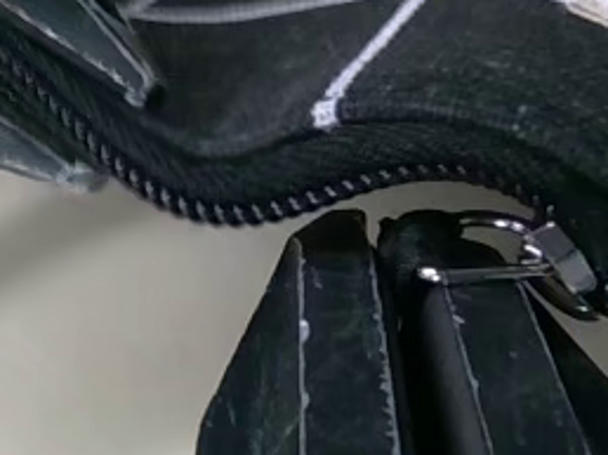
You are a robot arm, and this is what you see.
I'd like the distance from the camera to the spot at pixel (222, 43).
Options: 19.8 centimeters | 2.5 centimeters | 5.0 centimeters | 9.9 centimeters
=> 9.9 centimeters
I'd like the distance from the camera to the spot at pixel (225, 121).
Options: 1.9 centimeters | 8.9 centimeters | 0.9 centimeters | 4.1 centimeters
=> 8.9 centimeters
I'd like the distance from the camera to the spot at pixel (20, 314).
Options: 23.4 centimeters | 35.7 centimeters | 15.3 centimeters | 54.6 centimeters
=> 15.3 centimeters
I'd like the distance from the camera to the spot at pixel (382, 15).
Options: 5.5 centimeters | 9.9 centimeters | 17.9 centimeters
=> 9.9 centimeters
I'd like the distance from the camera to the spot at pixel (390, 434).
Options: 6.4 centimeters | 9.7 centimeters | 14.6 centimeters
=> 6.4 centimeters
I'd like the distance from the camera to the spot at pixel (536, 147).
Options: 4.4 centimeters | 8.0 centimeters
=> 8.0 centimeters
